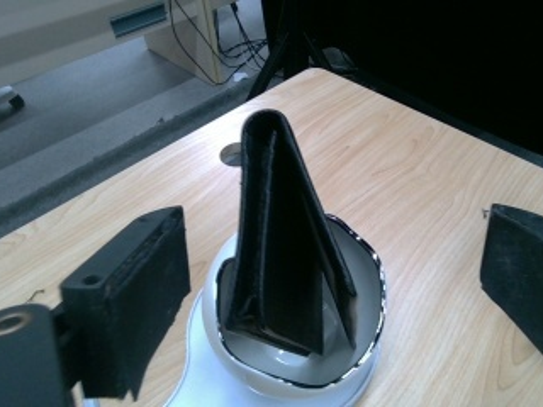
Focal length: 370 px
[request] depth of pixel (185, 60)
Measure in cm.
[reply] Roughly 179.2cm.
[request] I need to know: is the wallet at pixel (280, 236) over 9cm from the camera? (Y/N)
[reply] Y.
[request] In this picture, how far from the camera is pixel (218, 302) (cm)?
[reply] Roughly 24.0cm.
[request] Given pixel (163, 99) and pixel (352, 105), return the one closer to the camera.
[reply] Pixel (352, 105).
